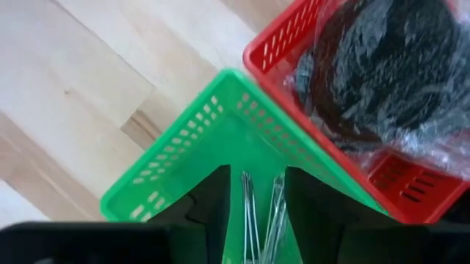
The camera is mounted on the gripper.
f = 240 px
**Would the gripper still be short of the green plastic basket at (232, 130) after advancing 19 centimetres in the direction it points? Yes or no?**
No

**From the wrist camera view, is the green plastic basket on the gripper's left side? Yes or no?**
Yes

